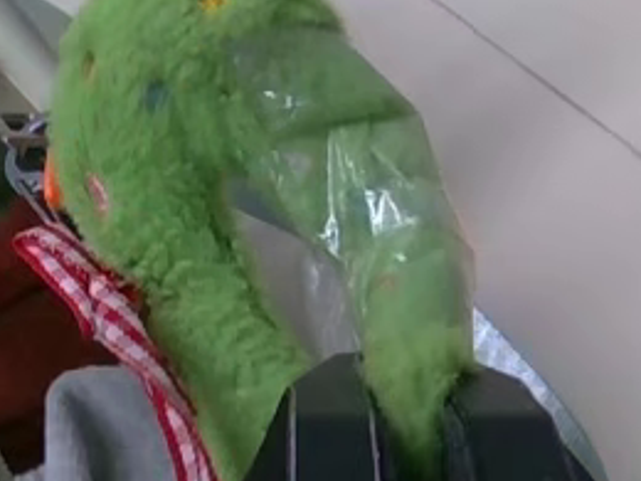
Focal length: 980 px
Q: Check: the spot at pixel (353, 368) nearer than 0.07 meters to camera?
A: no
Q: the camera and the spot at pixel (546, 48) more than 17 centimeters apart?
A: yes
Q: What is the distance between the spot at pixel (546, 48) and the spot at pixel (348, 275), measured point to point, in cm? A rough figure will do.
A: 32 centimeters
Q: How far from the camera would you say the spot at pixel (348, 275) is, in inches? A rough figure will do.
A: 4 inches
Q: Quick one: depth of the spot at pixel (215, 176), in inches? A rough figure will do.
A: 4 inches
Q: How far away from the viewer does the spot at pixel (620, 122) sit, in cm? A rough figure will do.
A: 37 centimeters
